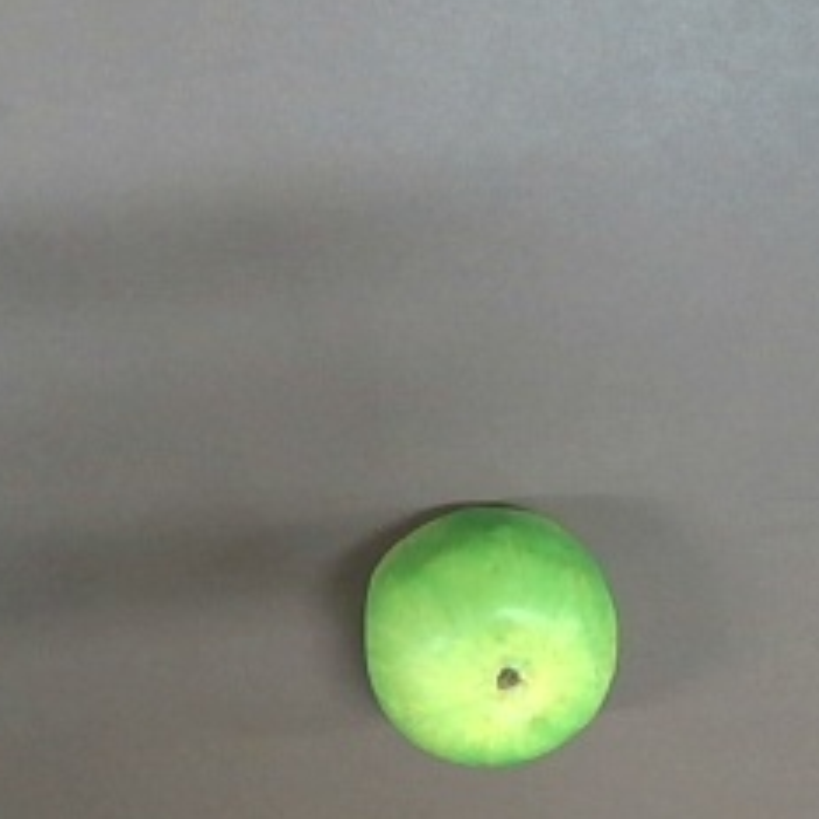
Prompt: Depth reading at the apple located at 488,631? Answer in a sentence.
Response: The distance between the lens and the apple located at 488,631 is 39 cm.

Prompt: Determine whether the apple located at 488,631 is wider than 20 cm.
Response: No.

